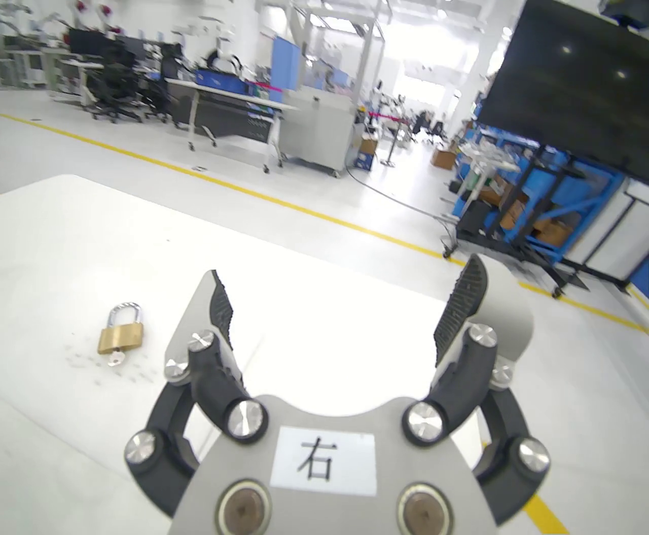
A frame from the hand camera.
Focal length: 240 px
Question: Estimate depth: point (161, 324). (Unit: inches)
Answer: It's 13 in away.

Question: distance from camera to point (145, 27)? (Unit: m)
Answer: 4.52 m from the camera.

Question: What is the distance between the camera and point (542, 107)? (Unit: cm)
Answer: It's about 147 cm away.

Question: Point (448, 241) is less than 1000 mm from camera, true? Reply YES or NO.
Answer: NO

